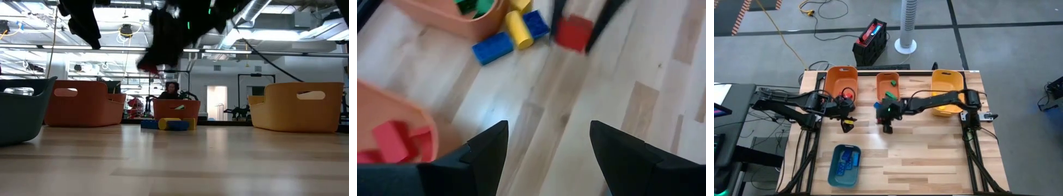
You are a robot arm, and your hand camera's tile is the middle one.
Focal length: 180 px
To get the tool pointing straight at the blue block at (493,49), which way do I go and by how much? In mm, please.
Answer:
left by 78 / up by 35
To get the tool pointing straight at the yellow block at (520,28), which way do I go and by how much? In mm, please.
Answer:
left by 34 / up by 66
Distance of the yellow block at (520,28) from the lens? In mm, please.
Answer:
298
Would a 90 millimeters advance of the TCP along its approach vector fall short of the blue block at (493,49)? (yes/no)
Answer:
yes
